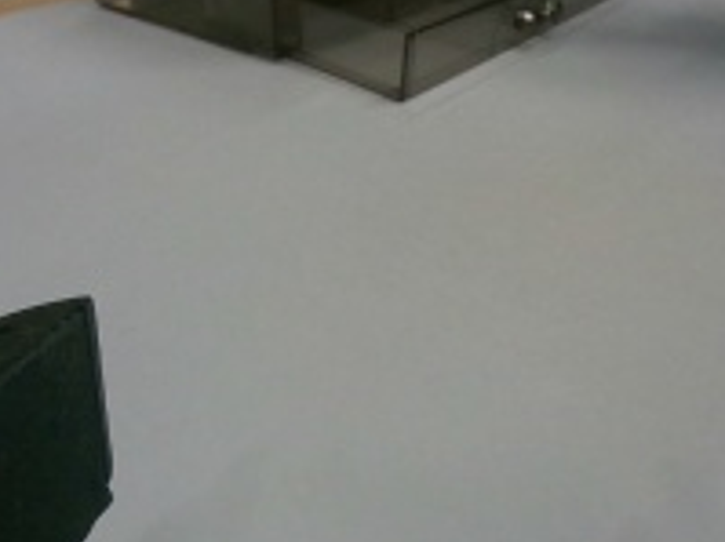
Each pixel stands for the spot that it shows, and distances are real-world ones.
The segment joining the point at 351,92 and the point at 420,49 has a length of 3.8 cm.
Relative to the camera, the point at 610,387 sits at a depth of 20.7 cm.
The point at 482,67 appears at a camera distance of 39.4 cm.
